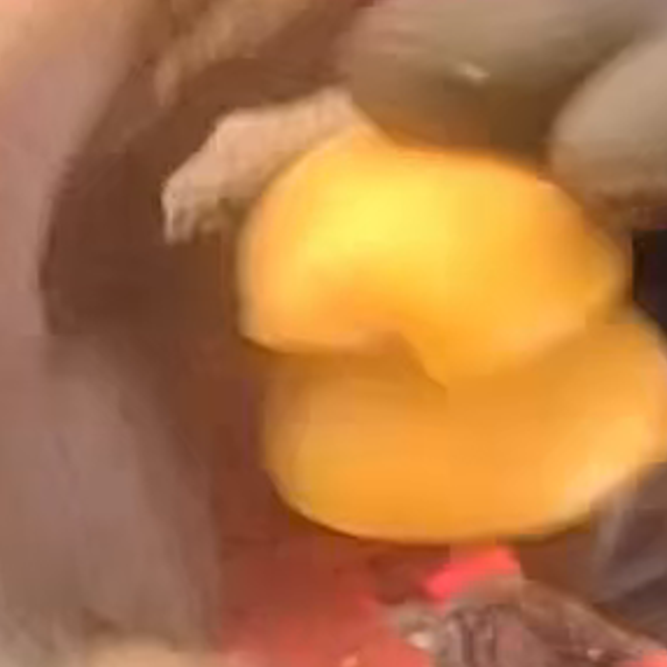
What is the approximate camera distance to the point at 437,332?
0.195 meters

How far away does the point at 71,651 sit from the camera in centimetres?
21.8

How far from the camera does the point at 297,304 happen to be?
197mm

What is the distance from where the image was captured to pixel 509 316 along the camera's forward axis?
0.646ft

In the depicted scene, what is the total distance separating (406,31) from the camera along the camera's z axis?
7.82 inches

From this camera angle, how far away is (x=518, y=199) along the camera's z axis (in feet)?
0.648

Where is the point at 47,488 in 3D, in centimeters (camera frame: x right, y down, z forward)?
(-3.7, 2.0, 21.9)

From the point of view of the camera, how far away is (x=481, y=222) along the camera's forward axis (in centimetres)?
19.6

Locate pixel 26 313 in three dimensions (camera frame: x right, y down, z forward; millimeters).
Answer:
(-38, -2, 210)

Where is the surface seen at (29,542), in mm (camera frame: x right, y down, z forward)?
(-39, 27, 217)

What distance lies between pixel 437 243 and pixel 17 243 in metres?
0.049

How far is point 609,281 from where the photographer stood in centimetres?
20.2

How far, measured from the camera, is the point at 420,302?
195mm

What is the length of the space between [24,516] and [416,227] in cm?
6.3
